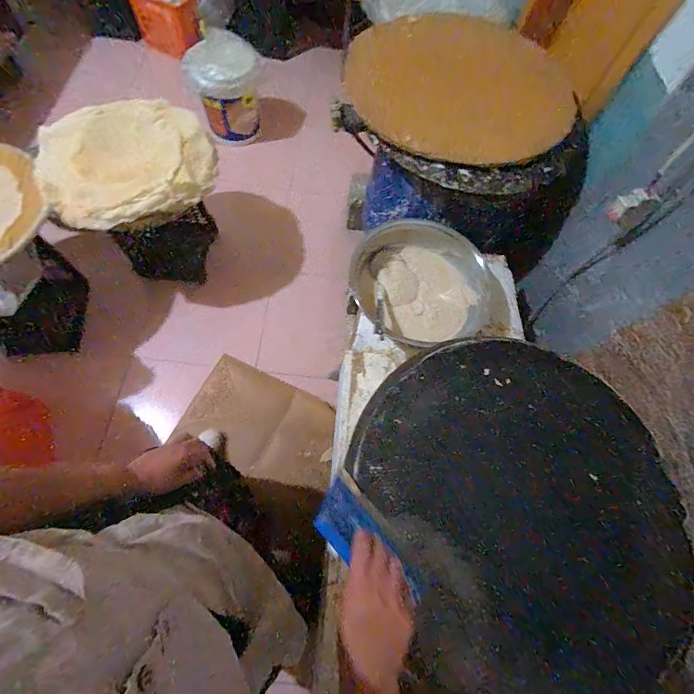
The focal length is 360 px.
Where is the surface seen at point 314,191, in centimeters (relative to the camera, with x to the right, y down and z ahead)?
(-14.1, -67.4, 154.0)

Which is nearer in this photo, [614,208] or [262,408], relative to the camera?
[614,208]

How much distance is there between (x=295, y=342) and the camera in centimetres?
139.4

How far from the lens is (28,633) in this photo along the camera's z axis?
18.1 centimetres

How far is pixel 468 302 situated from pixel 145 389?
3.811 feet

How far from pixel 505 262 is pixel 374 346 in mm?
498

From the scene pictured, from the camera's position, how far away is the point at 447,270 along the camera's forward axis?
37.11 inches

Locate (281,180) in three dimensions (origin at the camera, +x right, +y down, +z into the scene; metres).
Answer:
(-0.279, -0.708, 1.508)

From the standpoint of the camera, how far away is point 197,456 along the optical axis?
0.587 metres

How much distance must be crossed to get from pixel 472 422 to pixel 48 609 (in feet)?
1.698

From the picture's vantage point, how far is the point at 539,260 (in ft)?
3.439

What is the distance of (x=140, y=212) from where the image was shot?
101.0 cm

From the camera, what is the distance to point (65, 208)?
1.002 metres

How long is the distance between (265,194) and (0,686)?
64.12 inches

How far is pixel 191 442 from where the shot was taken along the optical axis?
0.595m

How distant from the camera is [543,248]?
1.030 metres

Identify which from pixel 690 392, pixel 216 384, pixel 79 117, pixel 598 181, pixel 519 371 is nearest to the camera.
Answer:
pixel 519 371

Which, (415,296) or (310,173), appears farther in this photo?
(310,173)

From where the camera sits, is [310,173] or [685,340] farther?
[310,173]

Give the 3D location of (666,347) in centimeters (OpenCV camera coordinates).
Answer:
(64.9, 0.0, 72.3)

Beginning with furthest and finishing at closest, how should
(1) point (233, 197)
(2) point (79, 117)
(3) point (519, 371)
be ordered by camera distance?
(1) point (233, 197) > (2) point (79, 117) > (3) point (519, 371)

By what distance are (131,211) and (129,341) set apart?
52.8 centimetres

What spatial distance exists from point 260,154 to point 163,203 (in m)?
0.609
